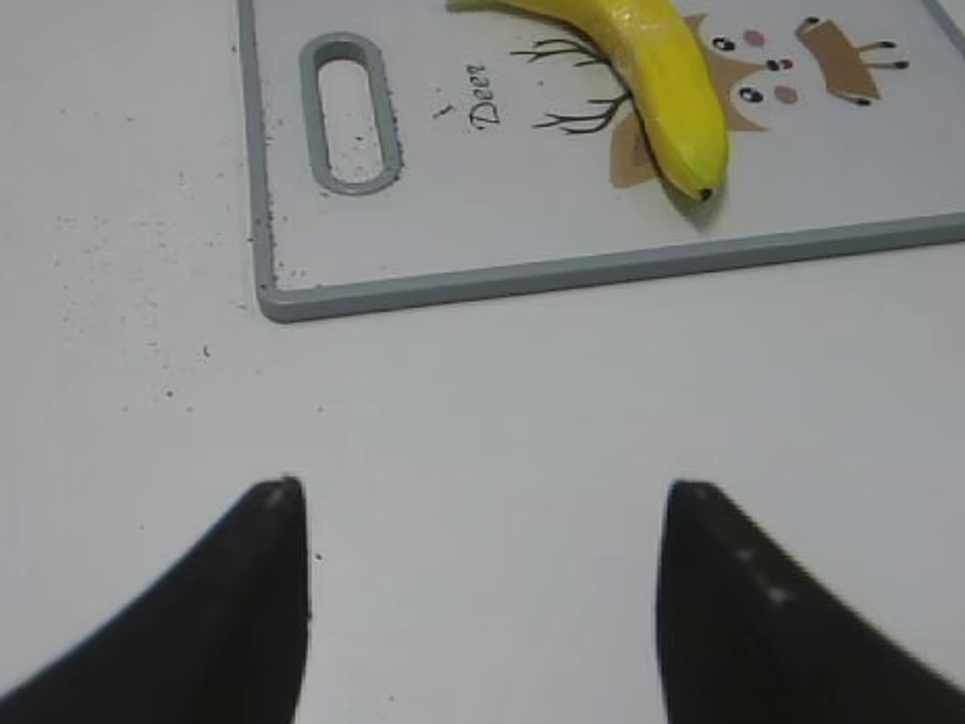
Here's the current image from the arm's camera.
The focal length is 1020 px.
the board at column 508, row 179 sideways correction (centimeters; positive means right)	1.6
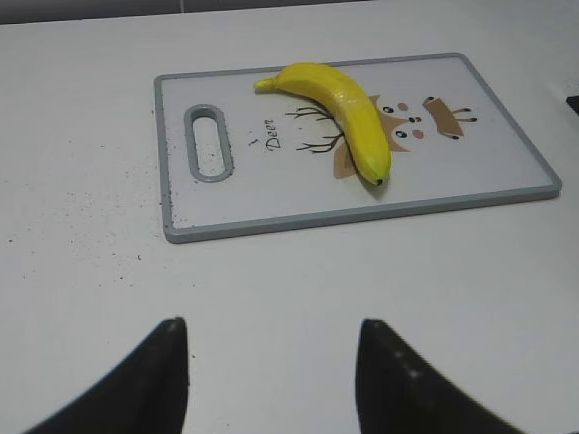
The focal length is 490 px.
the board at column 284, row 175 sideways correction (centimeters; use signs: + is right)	1.6
